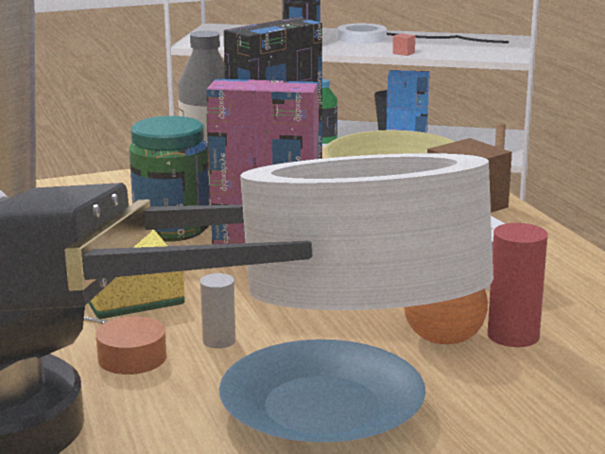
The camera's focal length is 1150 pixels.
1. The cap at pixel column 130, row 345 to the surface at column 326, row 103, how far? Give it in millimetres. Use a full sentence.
distance from the cap at pixel column 130, row 345 to the surface at column 326, row 103 is roughly 1863 mm
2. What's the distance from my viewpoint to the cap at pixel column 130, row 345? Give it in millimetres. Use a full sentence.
The estimated depth of the cap at pixel column 130, row 345 from the camera is 834 mm.
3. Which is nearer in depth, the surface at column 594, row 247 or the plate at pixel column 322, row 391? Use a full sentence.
Checking the surface at column 594, row 247 against the plate at pixel column 322, row 391, the one with less depth is the plate at pixel column 322, row 391.
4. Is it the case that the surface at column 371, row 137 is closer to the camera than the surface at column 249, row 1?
Yes.
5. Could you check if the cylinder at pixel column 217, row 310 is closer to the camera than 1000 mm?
Yes.
